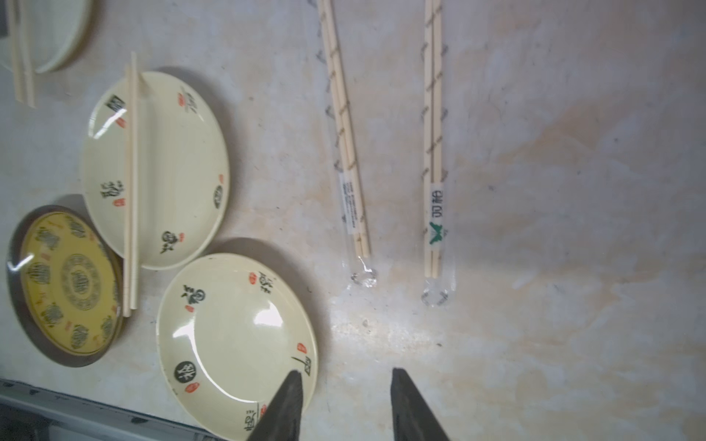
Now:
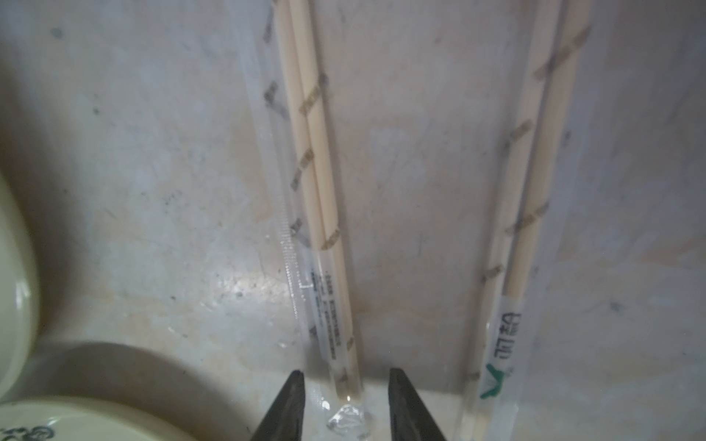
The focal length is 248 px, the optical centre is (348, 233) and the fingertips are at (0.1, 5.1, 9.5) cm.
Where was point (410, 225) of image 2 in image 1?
[386, 157]
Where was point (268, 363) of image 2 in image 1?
[321, 242]
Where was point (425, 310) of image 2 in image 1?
[397, 199]
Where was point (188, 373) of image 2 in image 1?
[279, 252]
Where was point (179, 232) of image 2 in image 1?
[285, 173]
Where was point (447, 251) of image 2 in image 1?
[403, 167]
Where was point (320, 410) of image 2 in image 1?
[348, 269]
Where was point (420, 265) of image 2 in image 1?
[393, 177]
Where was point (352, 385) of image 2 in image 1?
[364, 245]
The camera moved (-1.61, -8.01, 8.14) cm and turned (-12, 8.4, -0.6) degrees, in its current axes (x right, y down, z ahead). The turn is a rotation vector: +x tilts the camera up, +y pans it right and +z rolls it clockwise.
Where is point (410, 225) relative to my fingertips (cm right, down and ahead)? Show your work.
Same point in image 1: (386, 157)
Lens distortion: small, but non-square pixels can throw off triangulation
Depth ≈ 7.6 cm
Right of the camera = (x - centre x) · depth / focal length = (410 - 348) · 7.6 / 248 = 1.9 cm
Down from the camera = (y - centre y) · depth / focal length = (225 - 233) · 7.6 / 248 = -0.2 cm
Offset = (right, down, depth) - fingertips = (1.9, -0.2, 7.6) - (0.1, 5.1, 9.5) = (1.8, -5.3, -1.9) cm
Is that point where the fingertips would close? no
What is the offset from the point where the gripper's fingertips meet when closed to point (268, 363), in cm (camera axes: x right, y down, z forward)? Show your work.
Same point in image 1: (321, 242)
Lens distortion: small
Without the rotation = (321, 242) rotated by (12, -8.4, 0.6) degrees = (283, 189)
Disparity in y = 189 - 363 = -174 px
Pixels from centre = 189 - 233 = -44 px
Depth = (focal length · move down - pixels from centre · move ahead) / disparity = (248 · (-8.01) - (-44) · 8.14) / (-174) = (-1986.48 - (-358.16)) / (-174) = -1628.32 / (-174) = 9.4 cm
Right of the camera ≈ -3.0 cm
Down from the camera ≈ 4.6 cm
Offset = (right, down, depth) - fingertips = (-3.0, 4.6, 9.4) - (0.1, 5.1, 9.5) = (-3.1, -0.5, -0.1) cm
Is that point where the fingertips would close? maybe
